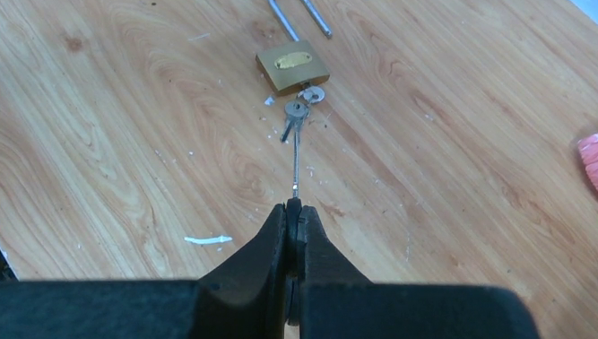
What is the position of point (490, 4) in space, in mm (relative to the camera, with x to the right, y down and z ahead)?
(249, -215, 486)

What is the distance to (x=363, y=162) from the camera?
34.4 centimetres

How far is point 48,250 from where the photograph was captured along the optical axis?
264 mm

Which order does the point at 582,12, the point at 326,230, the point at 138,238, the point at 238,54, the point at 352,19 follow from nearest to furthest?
the point at 138,238 → the point at 326,230 → the point at 238,54 → the point at 352,19 → the point at 582,12

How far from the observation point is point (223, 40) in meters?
0.370

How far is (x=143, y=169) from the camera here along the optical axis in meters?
0.300

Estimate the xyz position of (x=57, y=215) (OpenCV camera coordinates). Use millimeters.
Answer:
(-169, 32, 274)

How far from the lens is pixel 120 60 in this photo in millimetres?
338

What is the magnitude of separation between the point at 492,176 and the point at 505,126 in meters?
0.068

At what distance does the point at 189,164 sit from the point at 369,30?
0.246m

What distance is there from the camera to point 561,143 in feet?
1.336

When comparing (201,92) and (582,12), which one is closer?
(201,92)

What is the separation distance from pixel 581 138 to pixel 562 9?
0.220 meters

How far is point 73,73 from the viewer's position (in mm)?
323

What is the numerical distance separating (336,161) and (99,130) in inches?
7.62

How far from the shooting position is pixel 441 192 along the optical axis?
34.8 centimetres

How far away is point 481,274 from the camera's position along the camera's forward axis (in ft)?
1.053

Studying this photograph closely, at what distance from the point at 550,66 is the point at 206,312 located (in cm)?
54.7

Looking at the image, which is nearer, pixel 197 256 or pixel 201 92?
pixel 197 256

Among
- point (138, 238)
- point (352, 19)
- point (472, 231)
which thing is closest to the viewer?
point (138, 238)

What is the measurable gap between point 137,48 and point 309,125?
168 mm

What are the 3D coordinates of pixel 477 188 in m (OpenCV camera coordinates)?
(0.169, 0.018, 0.358)

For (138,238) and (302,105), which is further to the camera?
(302,105)
